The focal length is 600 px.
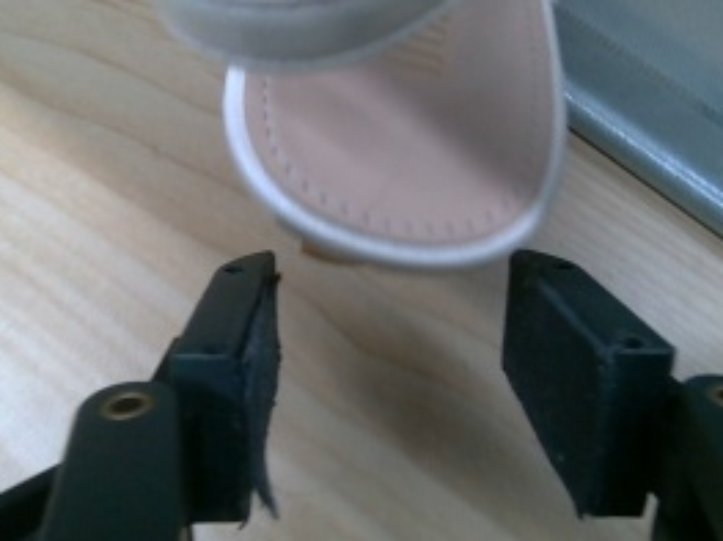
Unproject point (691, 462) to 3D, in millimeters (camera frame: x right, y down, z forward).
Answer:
(36, 21, 66)

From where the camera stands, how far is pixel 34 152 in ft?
0.485

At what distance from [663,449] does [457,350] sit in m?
0.071

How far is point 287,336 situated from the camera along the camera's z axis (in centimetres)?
14.2

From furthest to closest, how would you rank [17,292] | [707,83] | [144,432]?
1. [707,83]
2. [17,292]
3. [144,432]

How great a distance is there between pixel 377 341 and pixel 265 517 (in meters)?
0.046

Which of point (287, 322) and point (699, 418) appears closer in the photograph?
point (699, 418)

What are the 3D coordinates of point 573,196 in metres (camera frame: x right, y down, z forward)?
(0.054, -0.019, 0.154)

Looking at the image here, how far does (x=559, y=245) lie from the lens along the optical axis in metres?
0.151

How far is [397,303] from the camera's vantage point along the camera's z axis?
0.476ft

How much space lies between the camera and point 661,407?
2.90 inches

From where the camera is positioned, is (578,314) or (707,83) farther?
(707,83)

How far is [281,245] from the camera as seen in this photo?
14.6cm

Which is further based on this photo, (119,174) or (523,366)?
(119,174)

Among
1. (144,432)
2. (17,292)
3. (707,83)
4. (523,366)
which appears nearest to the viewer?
(144,432)

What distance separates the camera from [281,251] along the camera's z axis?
0.146m

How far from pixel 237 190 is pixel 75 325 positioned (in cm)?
5.0

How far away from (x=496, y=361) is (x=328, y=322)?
4.1 cm

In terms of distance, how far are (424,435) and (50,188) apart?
0.359 feet

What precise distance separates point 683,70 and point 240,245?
12.7 cm

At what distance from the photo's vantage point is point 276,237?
14.7 cm

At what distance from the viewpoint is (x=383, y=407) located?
5.48 inches

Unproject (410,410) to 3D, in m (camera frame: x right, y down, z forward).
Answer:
(0.011, 0.032, 0.140)
